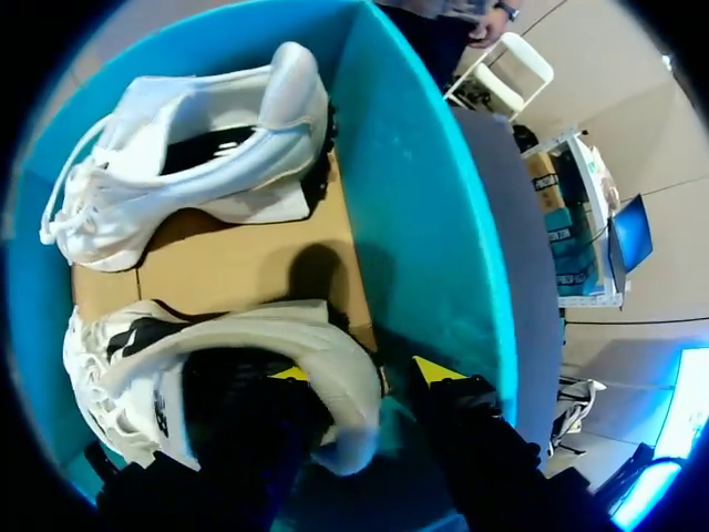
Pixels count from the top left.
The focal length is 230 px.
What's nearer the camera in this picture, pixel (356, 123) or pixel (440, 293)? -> Pixel (440, 293).
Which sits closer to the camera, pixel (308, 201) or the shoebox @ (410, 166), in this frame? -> The shoebox @ (410, 166).
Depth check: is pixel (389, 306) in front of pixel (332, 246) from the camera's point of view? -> Yes.
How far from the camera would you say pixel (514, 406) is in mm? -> Approx. 64 millimetres.
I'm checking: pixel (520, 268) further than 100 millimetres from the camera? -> Yes.
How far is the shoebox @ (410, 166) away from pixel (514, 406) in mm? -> Approx. 107 millimetres.
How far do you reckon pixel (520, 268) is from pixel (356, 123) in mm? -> Approx. 260 millimetres.
